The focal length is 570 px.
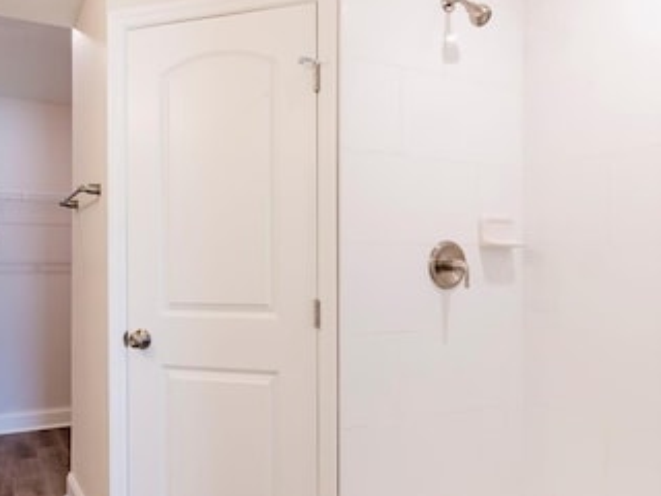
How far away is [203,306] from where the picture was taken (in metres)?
1.88

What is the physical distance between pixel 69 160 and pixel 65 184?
0.61 ft

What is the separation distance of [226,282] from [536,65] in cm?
132

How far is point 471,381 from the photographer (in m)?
2.01

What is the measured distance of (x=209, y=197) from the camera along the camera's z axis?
1.87 metres

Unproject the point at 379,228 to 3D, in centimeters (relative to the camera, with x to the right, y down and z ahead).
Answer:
(14, -6, 182)

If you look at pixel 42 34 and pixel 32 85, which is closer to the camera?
pixel 42 34

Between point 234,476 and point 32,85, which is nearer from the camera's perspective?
point 234,476

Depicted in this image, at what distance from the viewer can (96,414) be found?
2.16m

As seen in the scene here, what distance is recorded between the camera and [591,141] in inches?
76.9

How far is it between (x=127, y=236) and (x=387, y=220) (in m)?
0.89

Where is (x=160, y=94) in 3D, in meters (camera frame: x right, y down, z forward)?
(-0.59, -0.52, 1.92)

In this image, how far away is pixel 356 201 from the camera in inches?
70.2

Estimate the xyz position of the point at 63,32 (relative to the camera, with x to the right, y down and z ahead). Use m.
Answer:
(-1.46, -1.17, 3.02)

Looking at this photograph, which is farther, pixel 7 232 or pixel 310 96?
pixel 7 232

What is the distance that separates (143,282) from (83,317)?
73 cm

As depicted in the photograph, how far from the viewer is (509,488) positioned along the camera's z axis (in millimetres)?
2094

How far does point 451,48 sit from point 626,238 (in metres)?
0.82

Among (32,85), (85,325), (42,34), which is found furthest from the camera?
(32,85)

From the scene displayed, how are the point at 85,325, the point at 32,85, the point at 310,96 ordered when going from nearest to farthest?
the point at 310,96
the point at 85,325
the point at 32,85

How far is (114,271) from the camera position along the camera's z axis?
1.92 m

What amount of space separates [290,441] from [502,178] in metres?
1.17

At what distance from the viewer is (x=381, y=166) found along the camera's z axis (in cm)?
184
